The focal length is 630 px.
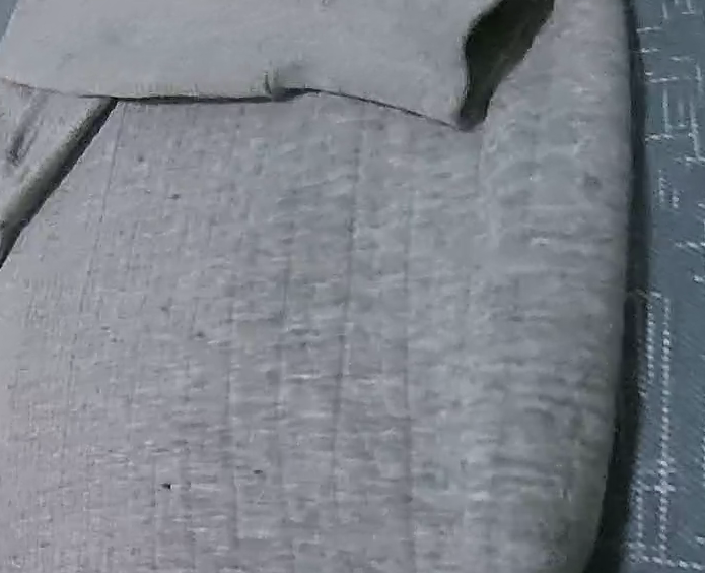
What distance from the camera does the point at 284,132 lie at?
20.4 cm

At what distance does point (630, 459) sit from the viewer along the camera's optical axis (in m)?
0.10

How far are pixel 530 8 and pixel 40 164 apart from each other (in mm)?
321

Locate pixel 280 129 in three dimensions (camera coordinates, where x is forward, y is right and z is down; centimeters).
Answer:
(20.6, -2.6, -5.4)

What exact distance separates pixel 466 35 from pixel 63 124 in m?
0.29

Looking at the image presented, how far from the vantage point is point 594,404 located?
10.6 cm

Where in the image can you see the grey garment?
[273, 384]

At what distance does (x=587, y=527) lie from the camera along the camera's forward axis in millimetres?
99

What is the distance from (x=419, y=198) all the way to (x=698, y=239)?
0.07 meters

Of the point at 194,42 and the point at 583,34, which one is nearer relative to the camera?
the point at 583,34

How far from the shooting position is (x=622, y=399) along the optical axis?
0.11 metres

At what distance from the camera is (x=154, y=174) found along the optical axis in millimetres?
259

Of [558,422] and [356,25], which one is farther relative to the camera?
[356,25]

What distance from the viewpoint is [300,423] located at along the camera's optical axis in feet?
0.52

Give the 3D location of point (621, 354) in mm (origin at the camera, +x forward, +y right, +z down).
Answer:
(113, 52, 12)

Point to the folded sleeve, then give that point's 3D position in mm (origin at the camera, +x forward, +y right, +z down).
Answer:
[273,10], at (229, -36, -110)

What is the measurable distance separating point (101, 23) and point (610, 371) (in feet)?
1.27

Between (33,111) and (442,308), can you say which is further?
(33,111)

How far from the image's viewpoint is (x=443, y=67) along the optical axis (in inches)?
6.33
